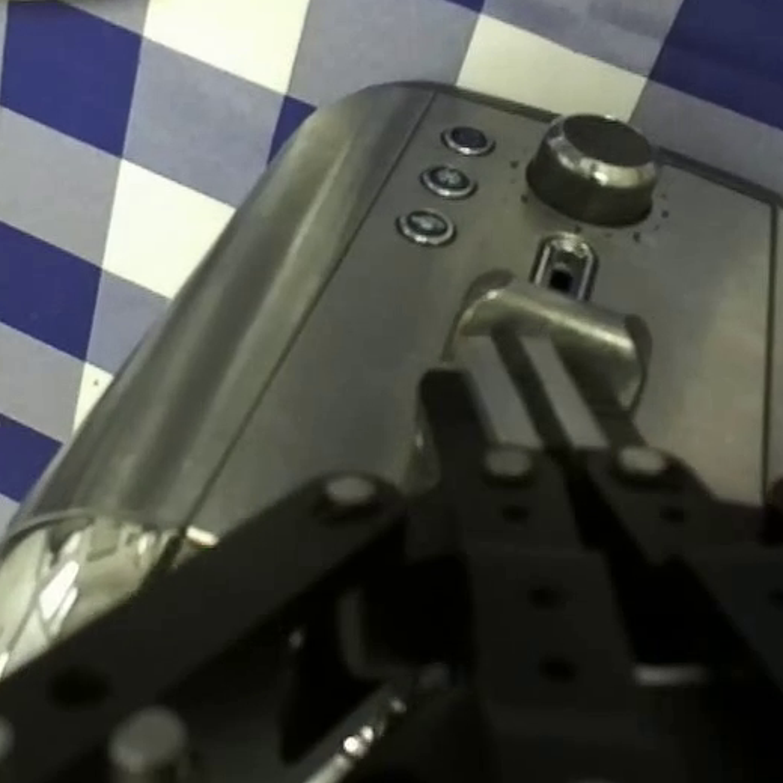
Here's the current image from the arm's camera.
Prompt: From this photo, how wide is the knob? Report lengths in mm.
Response: 26

